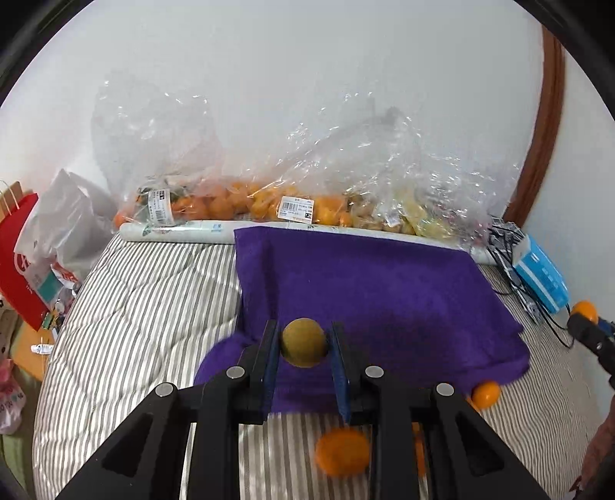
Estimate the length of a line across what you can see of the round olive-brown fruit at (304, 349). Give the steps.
Actual span ≈ 2.5 cm
Edge pixels: (304, 317), (304, 368)
Span in the image = 368 - 317 = 51 px
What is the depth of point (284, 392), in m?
0.15
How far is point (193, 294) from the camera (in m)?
0.25
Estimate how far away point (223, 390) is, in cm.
6.8
